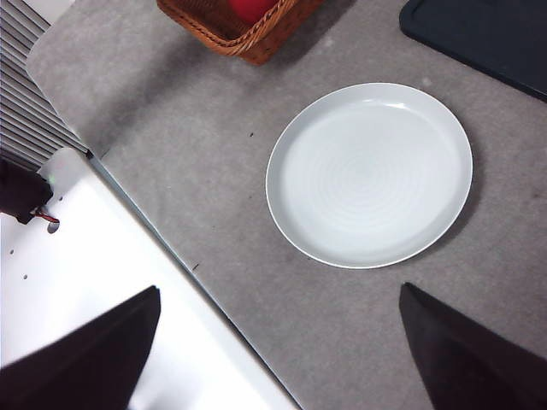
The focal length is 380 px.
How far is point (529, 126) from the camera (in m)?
0.33
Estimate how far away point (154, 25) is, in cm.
57.5
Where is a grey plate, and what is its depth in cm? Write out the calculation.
Pixel: (369, 175)
Opposite edges: (271, 215), (467, 136)
Apparent size = sqrt((467 - 271)**2 + (215 - 136)**2) = 211 px
True size ~ 18.6 cm
Distance from the camera = focal length * true size / apparent size = 380 * 18.6 / 211 = 33.5 cm
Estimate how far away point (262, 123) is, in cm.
43.7
